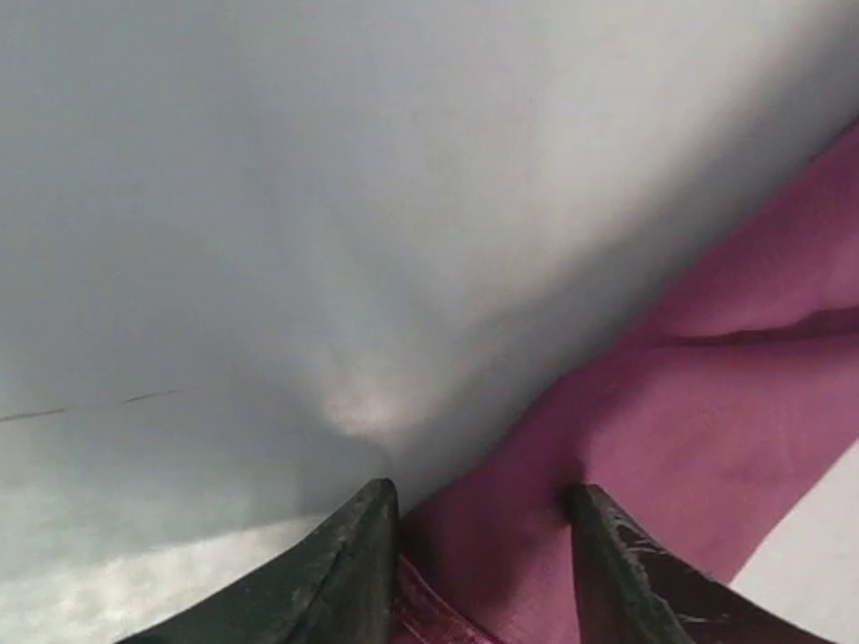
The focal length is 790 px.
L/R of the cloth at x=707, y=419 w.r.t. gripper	Right.
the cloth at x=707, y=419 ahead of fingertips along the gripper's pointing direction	2.3 centimetres.
